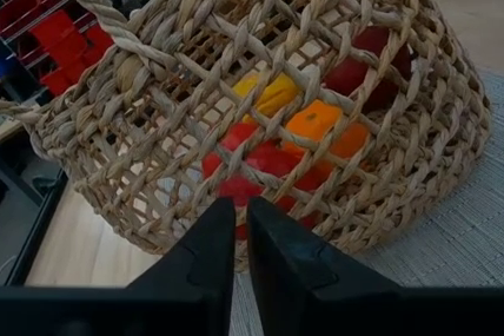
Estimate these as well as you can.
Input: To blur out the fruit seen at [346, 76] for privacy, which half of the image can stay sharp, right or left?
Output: left
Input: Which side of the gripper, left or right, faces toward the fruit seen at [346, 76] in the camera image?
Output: right
